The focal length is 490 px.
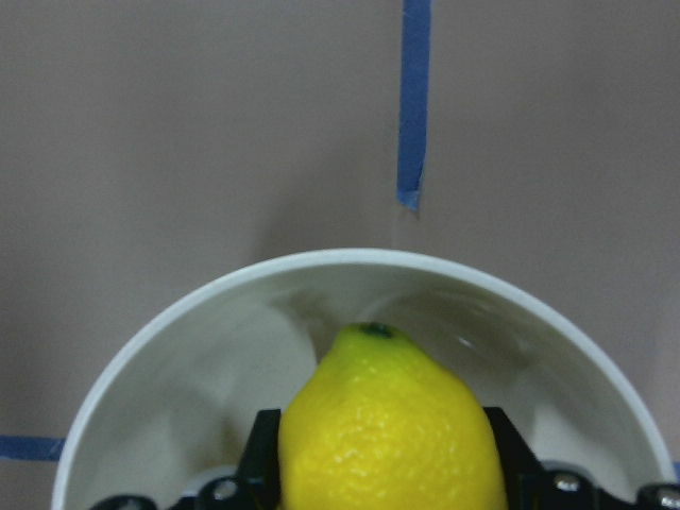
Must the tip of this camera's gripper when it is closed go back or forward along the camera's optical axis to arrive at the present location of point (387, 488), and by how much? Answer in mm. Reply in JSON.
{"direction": "back", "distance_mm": 40}

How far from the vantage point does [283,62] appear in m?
0.18

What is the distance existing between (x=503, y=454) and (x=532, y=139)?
107 millimetres

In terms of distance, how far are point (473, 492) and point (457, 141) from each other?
0.372 feet

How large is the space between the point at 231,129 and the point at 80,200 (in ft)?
0.21

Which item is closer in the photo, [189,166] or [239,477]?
[239,477]

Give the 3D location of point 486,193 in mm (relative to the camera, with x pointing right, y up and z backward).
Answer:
(52, 22, -177)

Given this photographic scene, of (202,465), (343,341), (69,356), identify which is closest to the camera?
(343,341)

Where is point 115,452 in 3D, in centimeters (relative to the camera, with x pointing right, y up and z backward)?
(-6.2, -5.4, -13.4)

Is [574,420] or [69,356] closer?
[574,420]

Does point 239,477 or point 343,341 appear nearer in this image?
point 239,477

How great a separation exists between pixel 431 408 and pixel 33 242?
0.16 metres

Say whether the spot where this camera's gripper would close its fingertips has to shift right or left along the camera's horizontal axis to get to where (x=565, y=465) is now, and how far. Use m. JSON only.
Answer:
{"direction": "right", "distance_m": 0.048}

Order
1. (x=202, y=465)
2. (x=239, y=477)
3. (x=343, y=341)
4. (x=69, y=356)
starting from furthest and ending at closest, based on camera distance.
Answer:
1. (x=69, y=356)
2. (x=202, y=465)
3. (x=343, y=341)
4. (x=239, y=477)

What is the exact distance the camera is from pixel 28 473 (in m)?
0.20

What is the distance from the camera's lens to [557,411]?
17.6cm

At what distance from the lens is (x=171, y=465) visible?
155mm

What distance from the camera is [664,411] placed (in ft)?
0.59

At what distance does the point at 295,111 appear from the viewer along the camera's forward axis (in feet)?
0.59

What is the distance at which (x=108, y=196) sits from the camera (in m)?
0.19

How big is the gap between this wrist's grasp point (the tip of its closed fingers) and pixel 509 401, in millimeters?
54

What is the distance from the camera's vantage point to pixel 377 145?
0.18 meters

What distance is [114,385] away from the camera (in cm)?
12.2

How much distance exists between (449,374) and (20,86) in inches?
7.30

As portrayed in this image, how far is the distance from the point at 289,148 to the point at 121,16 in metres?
0.08

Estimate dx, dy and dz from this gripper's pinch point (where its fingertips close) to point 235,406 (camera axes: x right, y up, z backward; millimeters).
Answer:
(-50, 4, -16)

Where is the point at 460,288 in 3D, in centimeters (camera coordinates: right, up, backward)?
(4.0, -1.1, -16.8)
